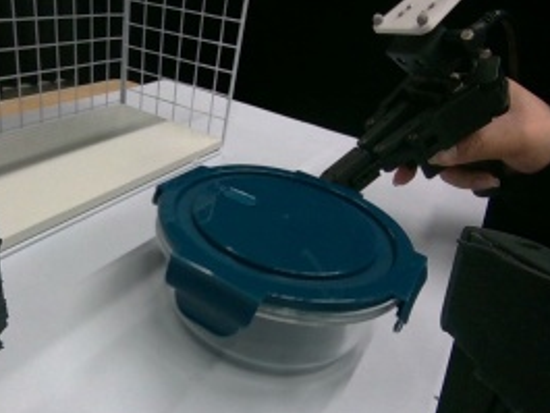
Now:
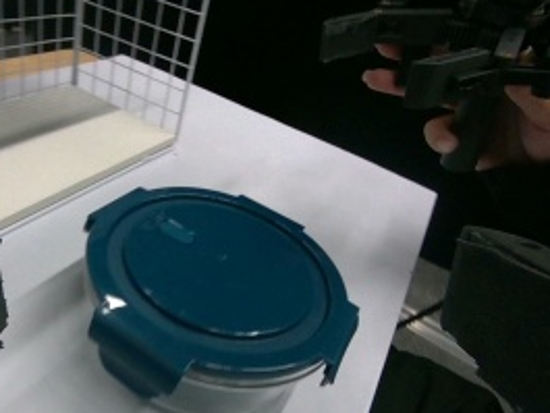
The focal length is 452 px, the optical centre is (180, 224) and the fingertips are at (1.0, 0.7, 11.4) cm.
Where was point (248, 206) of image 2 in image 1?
[305, 179]
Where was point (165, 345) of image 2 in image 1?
[239, 281]
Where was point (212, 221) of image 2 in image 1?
[273, 189]
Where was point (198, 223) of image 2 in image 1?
[259, 190]
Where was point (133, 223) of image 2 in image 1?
[199, 192]
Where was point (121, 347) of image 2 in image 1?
[197, 287]
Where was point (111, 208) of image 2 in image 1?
[176, 182]
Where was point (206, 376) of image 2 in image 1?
[280, 310]
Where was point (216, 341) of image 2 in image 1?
[288, 280]
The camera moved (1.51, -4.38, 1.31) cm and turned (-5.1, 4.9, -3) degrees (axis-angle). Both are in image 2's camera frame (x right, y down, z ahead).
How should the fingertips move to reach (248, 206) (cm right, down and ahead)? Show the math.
Same point in image 1: (305, 179)
Lens distortion: small
With the camera's turn undone = (305, 179) rotated by (5.1, -4.9, 3) degrees = (269, 145)
Disparity in y = 145 - 206 = -61 px
Pixels from centre = 145 - 224 = -79 px
Depth = (focal length × move down - pixels from centre × move ahead) / disparity = (452 × (-4.38) - (-79) × 1.31) / (-61) = (-1979.76 - (-103.49)) / (-61) = -1876.27 / (-61) = 30.8 cm
Right of the camera = (x - centre x) × depth / focal length = (248 - 180) × 30.8 / 452 = 4.6 cm
Down from the camera = (y - centre y) × depth / focal length = (206 - 224) × 30.8 / 452 = -1.2 cm
Offset = (right, down, depth) - fingertips = (4.6, -1.2, 30.8) - (1.0, 0.7, 11.4) = (3.6, -1.9, 19.4) cm
Is that point where the fingertips would close? no
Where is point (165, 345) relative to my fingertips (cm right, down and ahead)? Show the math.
Same point in image 1: (239, 281)
Lens distortion: small
With the camera's turn undone = (239, 281) rotated by (5.1, -4.9, 3) degrees = (198, 242)
Disparity in y = 242 - 345 = -103 px
Pixels from centre = 242 - 224 = 18 px
Depth = (focal length × move down - pixels from centre × move ahead) / disparity = (452 × (-4.38) - 18 × 1.31) / (-103) = (-1979.76 - 23.58) / (-103) = -2003.34 / (-103) = 19.4 cm
Right of the camera = (x - centre x) × depth / focal length = (165 - 180) × 19.4 / 452 = -0.6 cm
Down from the camera = (y - centre y) × depth / focal length = (345 - 224) × 19.4 / 452 = 5.2 cm
Offset = (right, down, depth) - fingertips = (-0.6, 5.2, 19.4) - (1.0, 0.7, 11.4) = (-1.6, 4.5, 8.0) cm
Is that point where the fingertips would close? no
